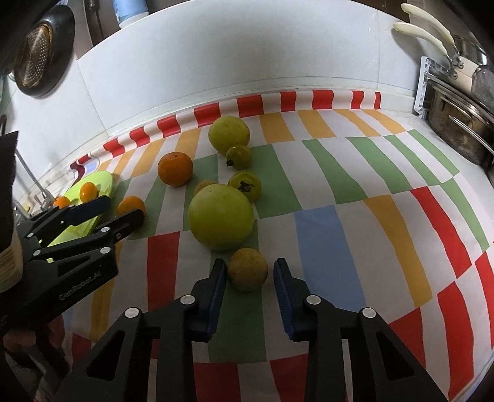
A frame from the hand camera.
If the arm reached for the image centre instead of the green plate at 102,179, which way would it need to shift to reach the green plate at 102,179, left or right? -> Left
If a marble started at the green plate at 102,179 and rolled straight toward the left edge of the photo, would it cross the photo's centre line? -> No
